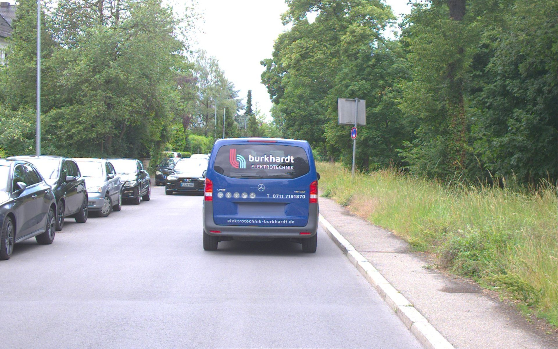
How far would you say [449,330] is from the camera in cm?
860

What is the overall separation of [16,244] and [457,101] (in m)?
16.7

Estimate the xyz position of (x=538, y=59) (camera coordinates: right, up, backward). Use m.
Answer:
(8.81, 3.74, -33.53)

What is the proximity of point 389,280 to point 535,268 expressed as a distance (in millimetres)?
2839

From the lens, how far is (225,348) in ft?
26.3

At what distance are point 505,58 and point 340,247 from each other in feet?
76.9

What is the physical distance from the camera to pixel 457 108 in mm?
28367

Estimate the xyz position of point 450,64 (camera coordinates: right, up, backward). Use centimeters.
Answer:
(472, 287, -2705)

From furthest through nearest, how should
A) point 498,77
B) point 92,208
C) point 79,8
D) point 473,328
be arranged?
point 79,8, point 498,77, point 92,208, point 473,328

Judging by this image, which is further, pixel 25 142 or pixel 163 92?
pixel 163 92

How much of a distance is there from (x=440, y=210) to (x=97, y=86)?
33.1m

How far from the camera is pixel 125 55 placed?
5391 cm

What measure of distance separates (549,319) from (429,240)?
7.38m

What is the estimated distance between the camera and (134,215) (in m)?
25.3

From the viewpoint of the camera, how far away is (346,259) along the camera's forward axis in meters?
15.6

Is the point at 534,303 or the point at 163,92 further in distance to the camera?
the point at 163,92

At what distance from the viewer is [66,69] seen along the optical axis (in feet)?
171

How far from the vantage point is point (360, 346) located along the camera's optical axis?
8.30 m

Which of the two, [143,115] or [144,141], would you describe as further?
[144,141]

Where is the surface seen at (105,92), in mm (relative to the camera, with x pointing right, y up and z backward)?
(-8453, 3856, -49105)

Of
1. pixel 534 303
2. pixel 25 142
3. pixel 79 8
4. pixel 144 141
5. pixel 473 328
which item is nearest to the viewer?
pixel 473 328

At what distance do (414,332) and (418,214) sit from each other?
10415 millimetres

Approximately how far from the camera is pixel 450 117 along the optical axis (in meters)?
28.5
